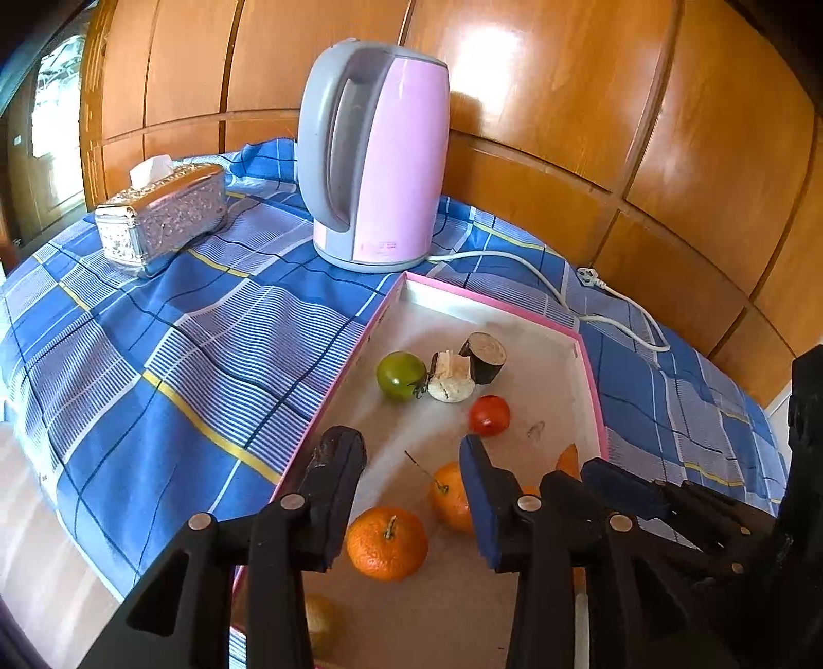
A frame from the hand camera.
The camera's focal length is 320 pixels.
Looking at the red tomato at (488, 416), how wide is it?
29 millimeters.
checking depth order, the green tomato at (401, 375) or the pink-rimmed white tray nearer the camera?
The green tomato.
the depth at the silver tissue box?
250 millimeters.
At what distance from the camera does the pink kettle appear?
236 millimeters.
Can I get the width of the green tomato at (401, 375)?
32 millimeters.
